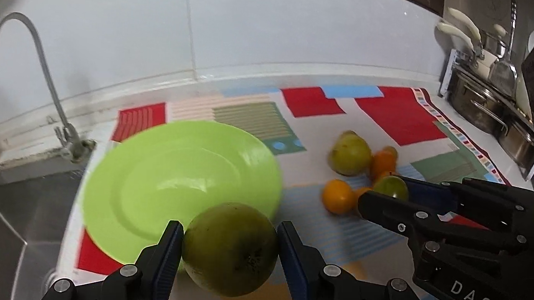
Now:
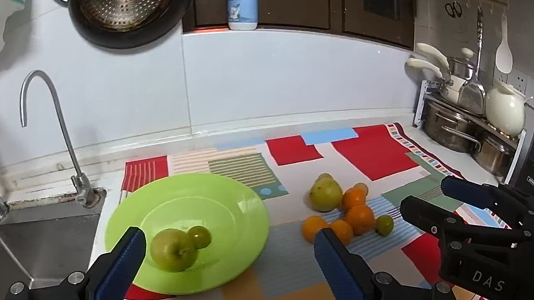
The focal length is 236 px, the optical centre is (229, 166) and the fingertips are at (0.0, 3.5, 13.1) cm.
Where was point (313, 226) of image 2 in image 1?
[335, 192]
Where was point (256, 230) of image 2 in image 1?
[266, 191]
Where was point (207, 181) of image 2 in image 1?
[208, 130]
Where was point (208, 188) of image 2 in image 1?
[210, 139]
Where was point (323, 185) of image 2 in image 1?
[348, 143]
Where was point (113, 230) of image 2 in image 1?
[94, 185]
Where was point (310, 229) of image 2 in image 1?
[331, 195]
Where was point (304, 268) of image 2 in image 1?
[324, 244]
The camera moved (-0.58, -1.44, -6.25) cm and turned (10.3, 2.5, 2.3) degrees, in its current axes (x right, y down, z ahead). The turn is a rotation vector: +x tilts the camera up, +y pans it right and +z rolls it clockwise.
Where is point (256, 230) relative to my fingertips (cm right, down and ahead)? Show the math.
Same point in image 1: (266, 191)
Lens distortion: small
Without the rotation = (266, 191) rotated by (-10.3, -2.5, -2.3) degrees = (258, 234)
Disparity in y = 234 - 230 = 4 px, too small to triangulate
Depth by eye ≈ 28.7 cm
Right of the camera ≈ 3.3 cm
Down from the camera ≈ 8.1 cm
From the fingertips = (right, down, depth) - fingertips = (3.3, 8.1, 28.7) - (0.0, 3.5, 13.1) = (3.3, 4.6, 15.6) cm
If I closed now, would that point be between the fingertips? no
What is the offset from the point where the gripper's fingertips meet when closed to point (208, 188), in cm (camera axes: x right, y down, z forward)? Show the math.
Same point in image 1: (210, 139)
Lens distortion: small
Without the rotation = (210, 139) rotated by (-10.3, -2.5, -2.3) degrees = (199, 183)
Disparity in x = 199 - 208 = -9 px, too small to triangulate
Depth by eye ≈ 37.2 cm
Right of the camera = (x - centre x) * depth / focal length = (208 - 229) * 37.2 / 236 = -3.3 cm
Down from the camera = (y - centre y) * depth / focal length = (188 - 166) * 37.2 / 236 = 3.5 cm
From the fingertips = (right, down, depth) - fingertips = (-3.3, 3.5, 37.2) - (0.0, 3.5, 13.1) = (-3.3, 0.0, 24.1) cm
If I closed now, would that point be between the fingertips? no
